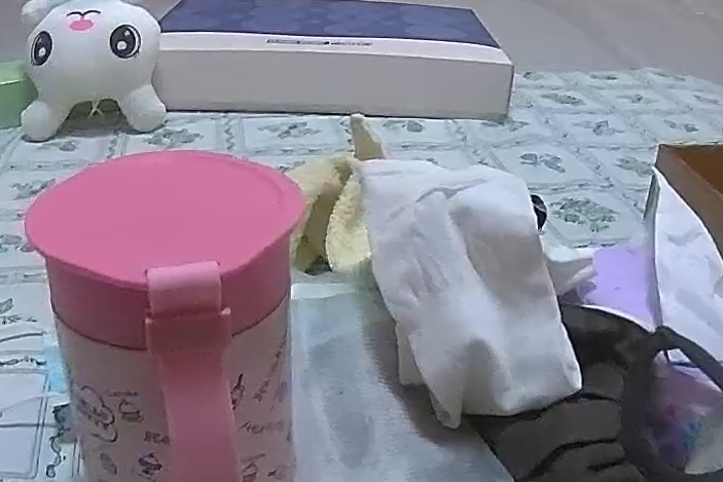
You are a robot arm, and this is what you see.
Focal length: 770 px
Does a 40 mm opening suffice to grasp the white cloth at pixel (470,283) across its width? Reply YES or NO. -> NO
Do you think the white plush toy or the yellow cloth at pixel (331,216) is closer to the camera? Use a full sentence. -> The nearer to the camera, of the white plush toy and the yellow cloth at pixel (331,216), is the yellow cloth.
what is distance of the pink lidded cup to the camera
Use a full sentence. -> The pink lidded cup lies at roughly 211 mm from the camera.
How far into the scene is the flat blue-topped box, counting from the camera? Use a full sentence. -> From the lens, the flat blue-topped box is about 653 mm away.
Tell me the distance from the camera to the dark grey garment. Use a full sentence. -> Along the camera's viewing axis, the dark grey garment is 292 mm out.
